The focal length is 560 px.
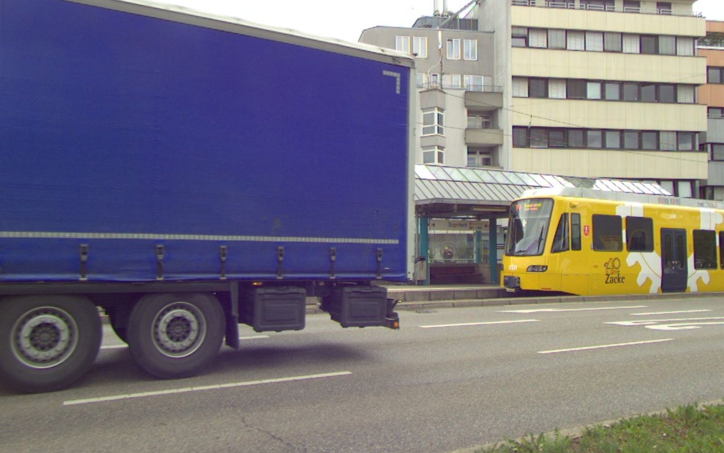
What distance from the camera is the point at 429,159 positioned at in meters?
7.80

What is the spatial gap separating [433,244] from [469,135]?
126ft

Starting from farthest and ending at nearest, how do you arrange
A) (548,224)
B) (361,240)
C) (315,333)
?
(548,224)
(315,333)
(361,240)

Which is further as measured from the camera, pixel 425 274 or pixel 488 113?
pixel 488 113

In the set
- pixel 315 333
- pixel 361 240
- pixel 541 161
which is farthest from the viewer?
pixel 541 161

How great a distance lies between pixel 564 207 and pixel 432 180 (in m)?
12.0

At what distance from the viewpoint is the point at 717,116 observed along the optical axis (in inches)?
2090

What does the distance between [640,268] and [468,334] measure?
1336cm

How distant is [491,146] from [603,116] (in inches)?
363

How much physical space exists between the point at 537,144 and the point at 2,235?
4384cm

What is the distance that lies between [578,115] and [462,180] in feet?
84.4

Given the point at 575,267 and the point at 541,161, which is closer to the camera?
the point at 575,267

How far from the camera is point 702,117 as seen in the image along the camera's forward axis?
52.8 metres

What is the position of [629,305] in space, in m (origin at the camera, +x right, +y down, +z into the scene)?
(6.90, 1.96, 14.72)

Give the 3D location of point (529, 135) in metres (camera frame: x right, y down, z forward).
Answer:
(13.33, -6.97, 45.24)

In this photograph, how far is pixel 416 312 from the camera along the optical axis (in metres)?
7.81

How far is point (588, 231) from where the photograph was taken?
18.9m

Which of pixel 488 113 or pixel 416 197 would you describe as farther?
pixel 488 113

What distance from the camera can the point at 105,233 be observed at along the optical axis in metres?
5.77

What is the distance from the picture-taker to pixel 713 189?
175 ft

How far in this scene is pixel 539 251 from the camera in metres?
18.2

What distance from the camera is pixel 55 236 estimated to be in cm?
551

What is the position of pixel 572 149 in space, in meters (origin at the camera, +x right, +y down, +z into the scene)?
(16.82, -5.87, 45.53)
